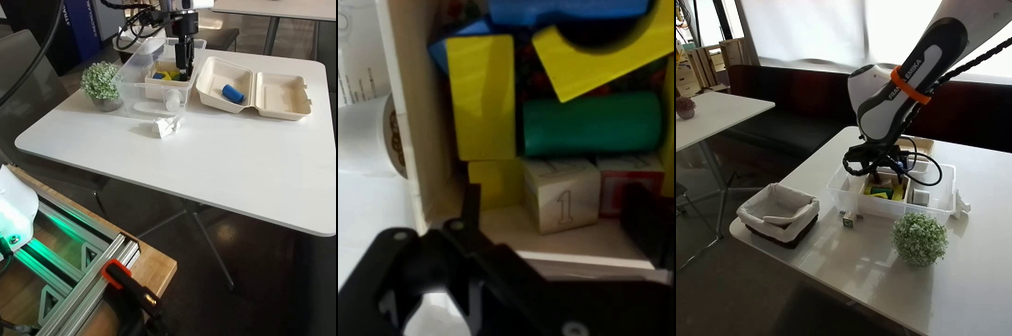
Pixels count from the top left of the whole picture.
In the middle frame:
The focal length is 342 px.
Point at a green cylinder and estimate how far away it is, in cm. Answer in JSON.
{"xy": [593, 123], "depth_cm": 15.3}
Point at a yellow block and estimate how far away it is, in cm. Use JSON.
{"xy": [482, 93], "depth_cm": 15.6}
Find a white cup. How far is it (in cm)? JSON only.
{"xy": [354, 137], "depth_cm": 17.3}
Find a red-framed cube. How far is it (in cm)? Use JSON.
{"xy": [616, 179], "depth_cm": 15.7}
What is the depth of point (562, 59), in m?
0.139
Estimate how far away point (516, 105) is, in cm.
16.7
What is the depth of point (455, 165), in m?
0.204
